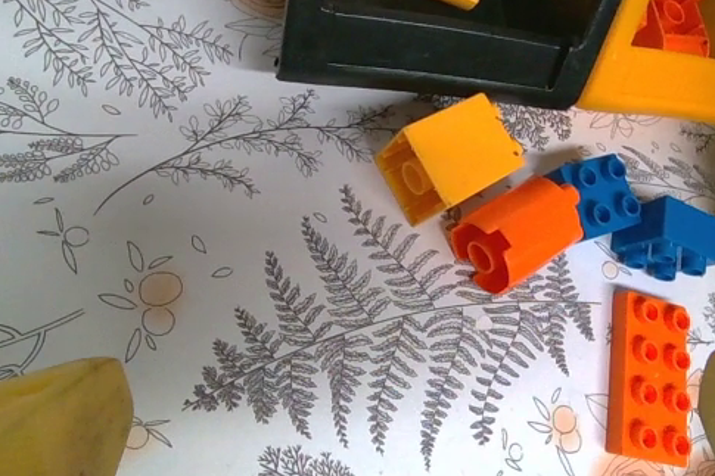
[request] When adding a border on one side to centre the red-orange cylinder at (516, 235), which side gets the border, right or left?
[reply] right
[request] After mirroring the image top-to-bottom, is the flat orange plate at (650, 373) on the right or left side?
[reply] right
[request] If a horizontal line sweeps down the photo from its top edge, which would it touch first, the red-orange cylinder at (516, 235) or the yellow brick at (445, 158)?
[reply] the yellow brick
